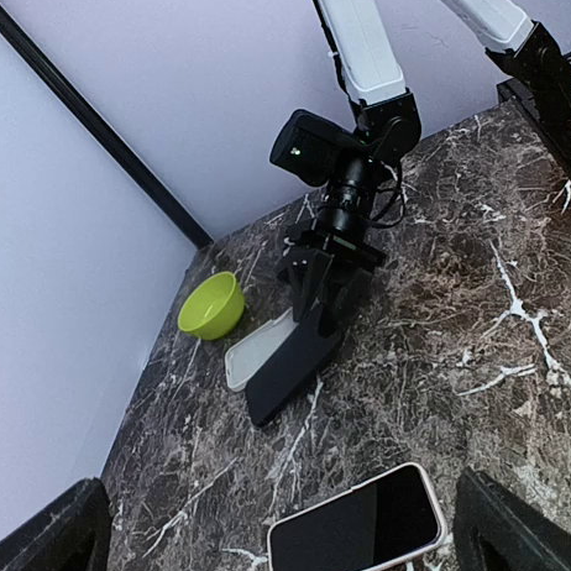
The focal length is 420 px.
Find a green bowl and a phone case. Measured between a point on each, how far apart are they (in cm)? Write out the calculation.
Green bowl: pixel (215, 321), depth ≈ 58.4 cm
Phone case: pixel (427, 482), depth ≈ 28.1 cm
Offset in the image plane ≈ 21.7 cm
Depth offset = 58.4 - 28.1 = 30.3 cm
Straight-line distance = √(offset in the image plane² + depth offset²) = √(21.7² + 30.3²) = 37.3 cm
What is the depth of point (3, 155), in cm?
63.6
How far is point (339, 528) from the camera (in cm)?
29.7
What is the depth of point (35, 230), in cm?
65.5
